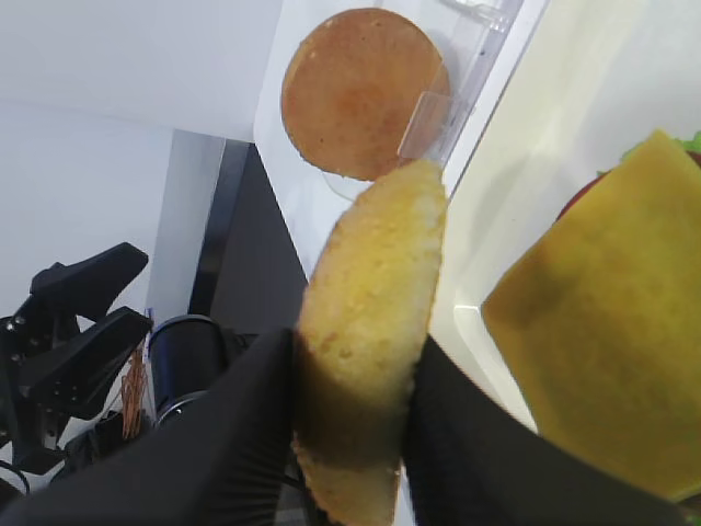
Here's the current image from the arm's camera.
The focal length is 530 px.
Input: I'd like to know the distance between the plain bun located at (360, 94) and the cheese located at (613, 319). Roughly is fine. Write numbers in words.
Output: nineteen centimetres
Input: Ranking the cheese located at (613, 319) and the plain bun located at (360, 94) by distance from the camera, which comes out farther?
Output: the plain bun
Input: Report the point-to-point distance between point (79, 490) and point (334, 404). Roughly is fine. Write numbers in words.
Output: six centimetres
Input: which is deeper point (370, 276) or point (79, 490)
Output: point (370, 276)
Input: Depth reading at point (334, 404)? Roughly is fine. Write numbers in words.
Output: eleven centimetres
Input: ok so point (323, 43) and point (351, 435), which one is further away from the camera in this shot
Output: point (323, 43)
